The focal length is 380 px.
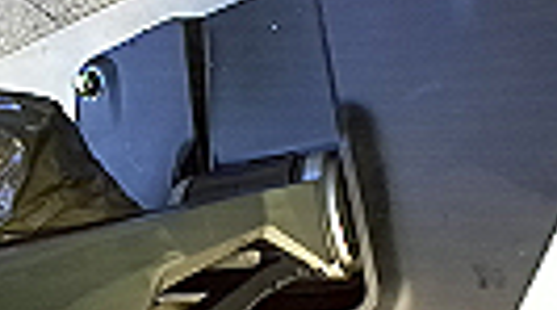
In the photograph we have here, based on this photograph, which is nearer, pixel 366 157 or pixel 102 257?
pixel 102 257

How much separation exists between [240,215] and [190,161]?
26.6 cm

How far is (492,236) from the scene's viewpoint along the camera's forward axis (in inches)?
13.77

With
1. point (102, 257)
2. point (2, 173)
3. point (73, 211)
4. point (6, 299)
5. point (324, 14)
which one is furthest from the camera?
point (324, 14)

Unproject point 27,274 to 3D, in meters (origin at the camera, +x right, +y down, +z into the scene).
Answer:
(-0.072, 0.034, 0.102)

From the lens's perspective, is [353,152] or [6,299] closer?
[6,299]

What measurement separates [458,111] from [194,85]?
32.3 centimetres

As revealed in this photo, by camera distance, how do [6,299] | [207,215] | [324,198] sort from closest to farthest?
[6,299]
[207,215]
[324,198]

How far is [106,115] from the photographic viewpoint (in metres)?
0.554

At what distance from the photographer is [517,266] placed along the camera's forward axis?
340mm

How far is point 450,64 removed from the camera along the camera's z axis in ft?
1.265

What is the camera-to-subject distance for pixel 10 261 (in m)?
0.099

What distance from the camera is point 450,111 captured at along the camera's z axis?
1.240 ft

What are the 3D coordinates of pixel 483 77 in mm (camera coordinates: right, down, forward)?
(193, -73, 375)

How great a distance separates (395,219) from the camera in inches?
14.68

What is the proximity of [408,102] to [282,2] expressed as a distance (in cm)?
23.3

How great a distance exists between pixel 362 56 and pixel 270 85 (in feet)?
0.432

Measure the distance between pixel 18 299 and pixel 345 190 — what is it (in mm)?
292

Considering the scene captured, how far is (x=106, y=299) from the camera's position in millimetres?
128

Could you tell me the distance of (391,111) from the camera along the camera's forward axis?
392 millimetres

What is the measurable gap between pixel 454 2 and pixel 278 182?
0.827 feet

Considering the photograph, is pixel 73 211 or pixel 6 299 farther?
pixel 73 211

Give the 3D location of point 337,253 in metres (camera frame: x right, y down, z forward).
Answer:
(0.050, 0.086, 0.330)
